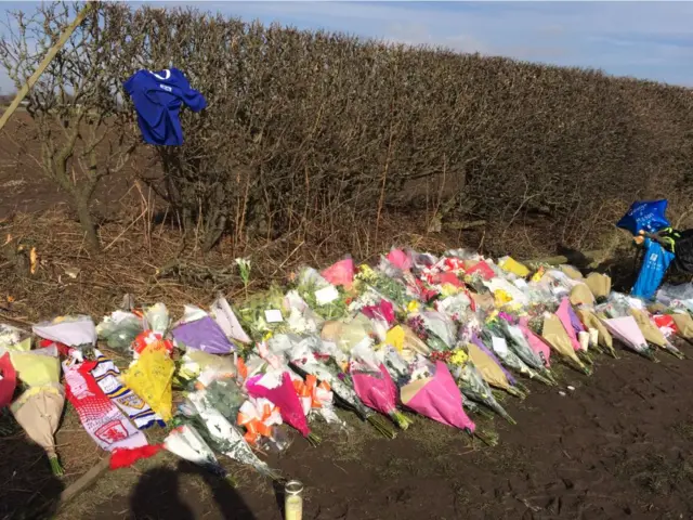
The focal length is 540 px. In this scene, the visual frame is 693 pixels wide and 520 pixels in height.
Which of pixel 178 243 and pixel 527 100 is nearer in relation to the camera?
pixel 178 243

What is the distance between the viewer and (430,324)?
14.4 ft

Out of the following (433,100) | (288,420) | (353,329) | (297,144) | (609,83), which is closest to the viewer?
(288,420)

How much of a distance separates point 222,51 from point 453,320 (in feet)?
10.2

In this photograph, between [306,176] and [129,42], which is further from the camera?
[306,176]

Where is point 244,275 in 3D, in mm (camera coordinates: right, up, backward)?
(-889, -136, -4719)

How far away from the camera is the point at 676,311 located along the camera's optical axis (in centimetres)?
573

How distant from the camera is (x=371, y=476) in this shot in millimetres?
3064

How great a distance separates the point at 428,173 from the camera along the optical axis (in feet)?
23.0

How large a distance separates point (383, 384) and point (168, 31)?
3.47 metres

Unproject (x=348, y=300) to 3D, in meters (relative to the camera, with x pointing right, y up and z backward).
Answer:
(0.01, -0.35, -4.66)

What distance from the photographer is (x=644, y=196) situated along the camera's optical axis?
956cm

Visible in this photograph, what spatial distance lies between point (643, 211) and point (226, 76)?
4484 millimetres

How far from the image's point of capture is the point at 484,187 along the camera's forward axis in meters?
7.34

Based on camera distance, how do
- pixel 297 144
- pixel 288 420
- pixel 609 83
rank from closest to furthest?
pixel 288 420, pixel 297 144, pixel 609 83

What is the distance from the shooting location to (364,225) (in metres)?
6.29

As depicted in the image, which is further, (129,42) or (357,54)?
(357,54)

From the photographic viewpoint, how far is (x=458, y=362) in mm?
4008

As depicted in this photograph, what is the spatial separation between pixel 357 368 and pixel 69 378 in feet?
6.04

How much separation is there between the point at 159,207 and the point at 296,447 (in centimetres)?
424

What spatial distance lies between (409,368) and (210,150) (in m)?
2.60

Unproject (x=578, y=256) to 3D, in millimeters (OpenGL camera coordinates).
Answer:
(3295, 54, -7707)

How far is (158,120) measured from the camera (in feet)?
13.5
